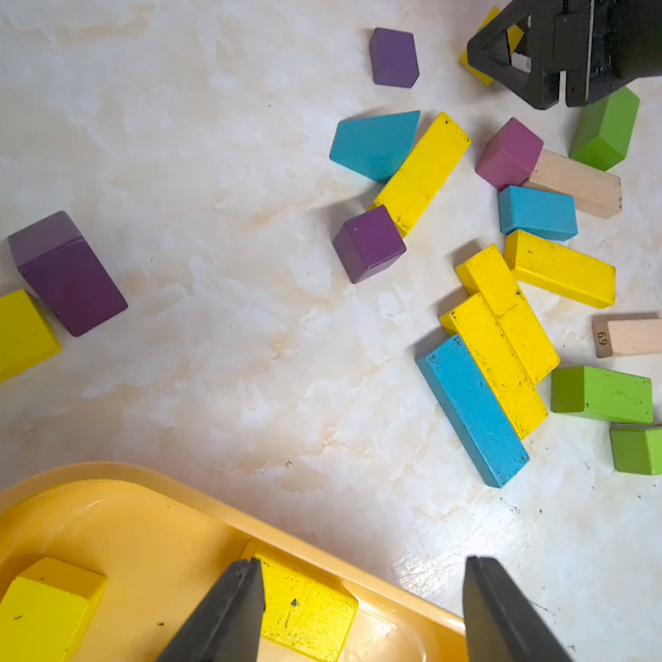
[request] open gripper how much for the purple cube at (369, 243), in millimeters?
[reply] 38 millimeters.
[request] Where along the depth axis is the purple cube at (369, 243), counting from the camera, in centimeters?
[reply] 25.0 centimeters.
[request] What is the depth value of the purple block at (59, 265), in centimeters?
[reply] 19.8 centimeters.
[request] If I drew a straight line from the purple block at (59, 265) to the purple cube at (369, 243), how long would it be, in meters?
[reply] 0.153 meters.
